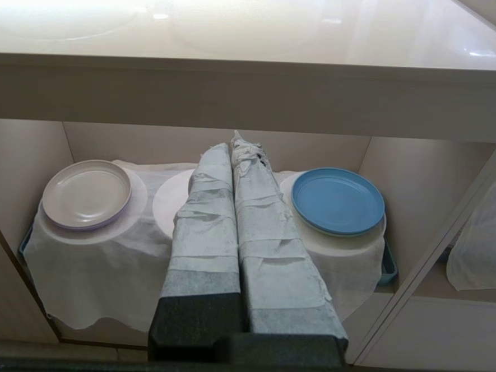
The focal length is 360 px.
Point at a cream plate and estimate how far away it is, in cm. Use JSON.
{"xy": [88, 190], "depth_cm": 81.9}
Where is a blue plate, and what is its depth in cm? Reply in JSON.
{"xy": [337, 199], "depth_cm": 80.1}
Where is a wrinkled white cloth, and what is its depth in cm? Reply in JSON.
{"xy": [347, 257], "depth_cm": 70.8}
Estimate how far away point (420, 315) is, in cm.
77.1
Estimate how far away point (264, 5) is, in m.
0.553
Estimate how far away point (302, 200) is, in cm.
79.7
